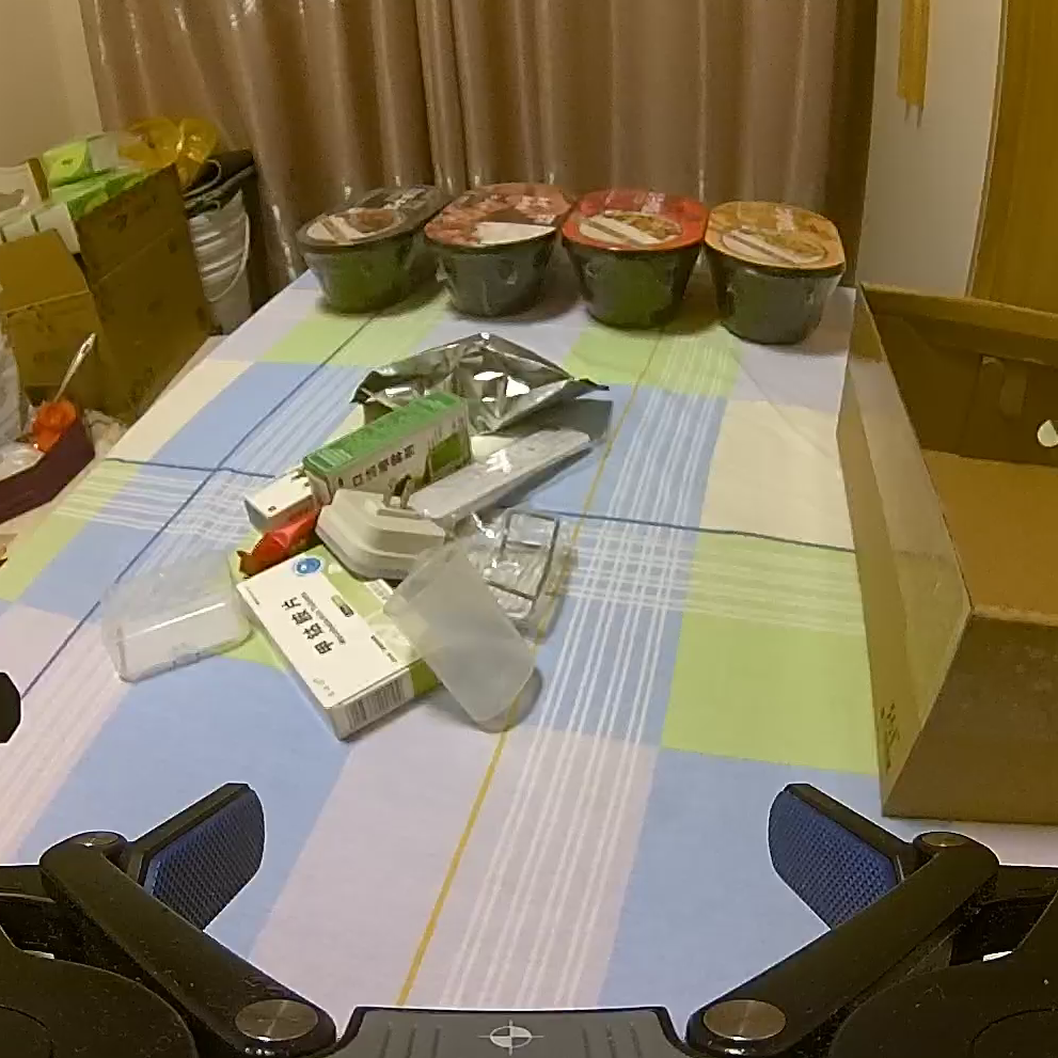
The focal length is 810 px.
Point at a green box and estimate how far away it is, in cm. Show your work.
Location: (395, 454)
Endpoints: (373, 420), (409, 490)
Size in pixels = sqrt((409 - 373)^2 + (490 - 420)^2) = 79 px
Physical size: about 5.1 cm
Depth = focal length * physical size / size in pixels = 810 * 5.1 / 79 = 52.3 cm
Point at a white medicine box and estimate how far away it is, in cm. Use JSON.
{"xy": [341, 645], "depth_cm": 40.5}
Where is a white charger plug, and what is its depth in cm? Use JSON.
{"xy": [390, 532], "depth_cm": 43.6}
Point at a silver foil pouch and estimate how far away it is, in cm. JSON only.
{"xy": [479, 384], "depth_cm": 57.2}
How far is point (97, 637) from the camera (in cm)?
45.7
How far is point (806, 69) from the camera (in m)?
1.21
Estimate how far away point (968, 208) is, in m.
0.71
